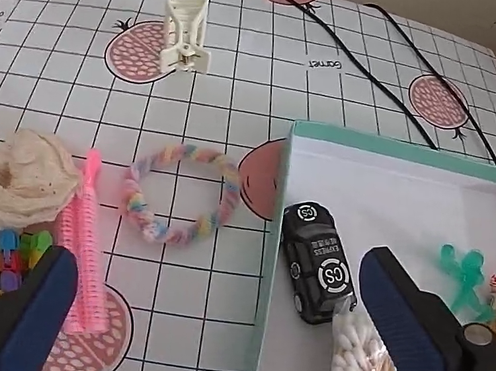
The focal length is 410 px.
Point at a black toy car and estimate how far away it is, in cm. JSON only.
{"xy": [315, 263], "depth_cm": 20.5}
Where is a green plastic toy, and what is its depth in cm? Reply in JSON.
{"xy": [466, 278], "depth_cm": 22.5}
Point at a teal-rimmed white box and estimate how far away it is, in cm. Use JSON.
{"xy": [416, 149], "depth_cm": 26.4}
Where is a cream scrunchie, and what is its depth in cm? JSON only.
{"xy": [13, 182], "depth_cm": 19.3}
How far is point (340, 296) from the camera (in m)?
0.197
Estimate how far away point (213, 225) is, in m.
0.244
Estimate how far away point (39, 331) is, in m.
0.079
